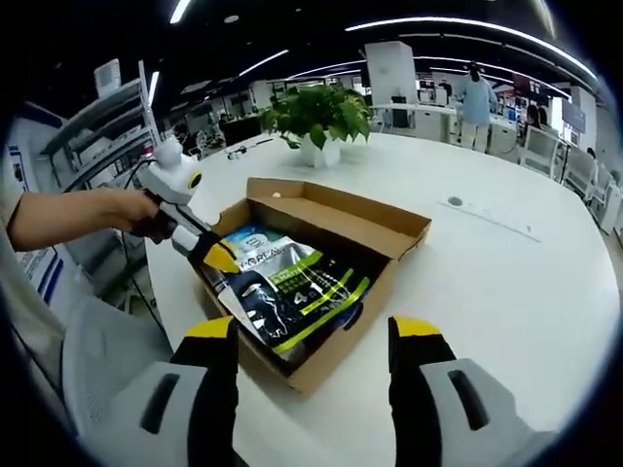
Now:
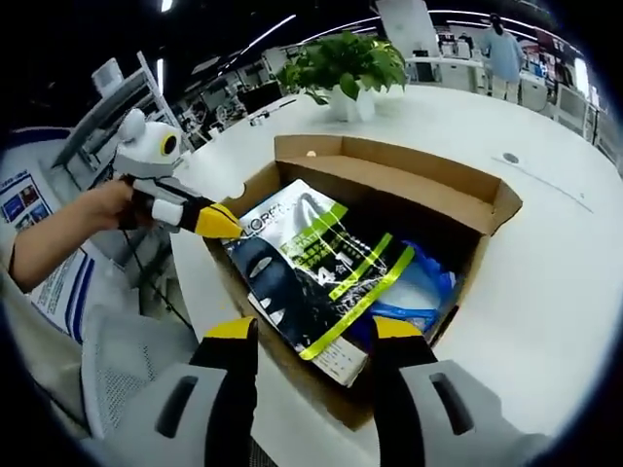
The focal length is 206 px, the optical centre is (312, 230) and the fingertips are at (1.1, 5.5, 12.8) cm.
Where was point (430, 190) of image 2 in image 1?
[362, 228]
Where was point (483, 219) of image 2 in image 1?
[399, 248]
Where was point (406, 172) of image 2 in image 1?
[351, 215]
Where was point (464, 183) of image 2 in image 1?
[398, 223]
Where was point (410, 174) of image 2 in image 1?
[354, 217]
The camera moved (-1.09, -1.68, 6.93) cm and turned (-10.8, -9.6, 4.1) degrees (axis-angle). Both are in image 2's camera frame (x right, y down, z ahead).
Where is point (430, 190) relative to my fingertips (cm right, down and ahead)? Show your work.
Match in image 1: (362, 228)
Lens distortion: too large to triangulate
Depth by eye ≈ 21.2 cm
Right of the camera ≈ 14.0 cm
Down from the camera ≈ -4.7 cm
Offset = (right, down, depth) − fingertips = (14.0, -4.7, 21.2) − (1.1, 5.5, 12.8) = (12.9, -10.2, 8.4) cm
Between the fingers? no
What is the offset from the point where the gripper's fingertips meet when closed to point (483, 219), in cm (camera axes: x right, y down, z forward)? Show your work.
Match in image 1: (399, 248)
Lens distortion: too large to triangulate
Depth by eye ≈ 13.6 cm
Right of the camera ≈ 15.2 cm
Down from the camera ≈ -1.0 cm
Offset = (right, down, depth) − fingertips = (15.2, -1.0, 13.6) − (1.1, 5.5, 12.8) = (14.1, -6.5, 0.8) cm
Between the fingers? no
